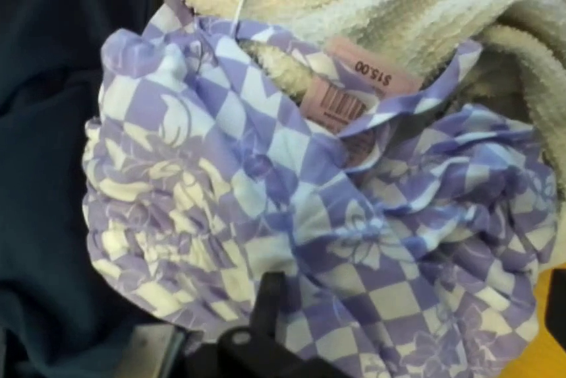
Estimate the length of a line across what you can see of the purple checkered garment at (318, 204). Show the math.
Physical span ≈ 18.2 cm
Endpoints: (87, 173), (553, 236)
Span in pixels = √((553 - 87)² + (236 - 173)²) = 470 px
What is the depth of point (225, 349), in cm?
10.8
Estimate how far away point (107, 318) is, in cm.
24.0
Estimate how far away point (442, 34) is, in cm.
18.3
